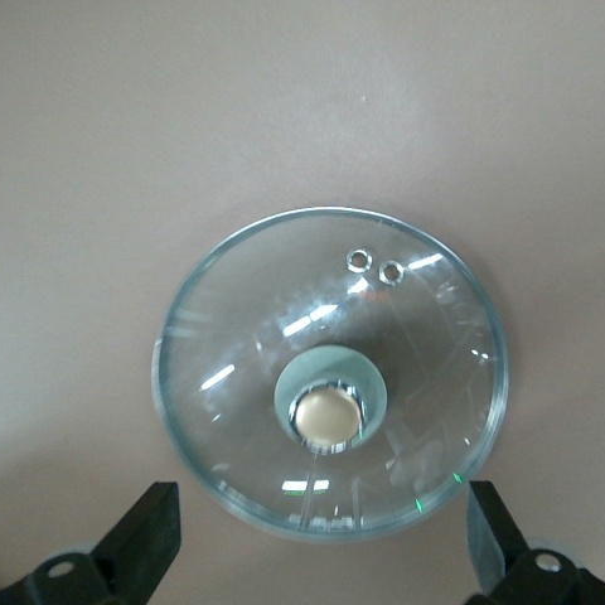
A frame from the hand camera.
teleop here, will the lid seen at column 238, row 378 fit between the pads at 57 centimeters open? Yep.
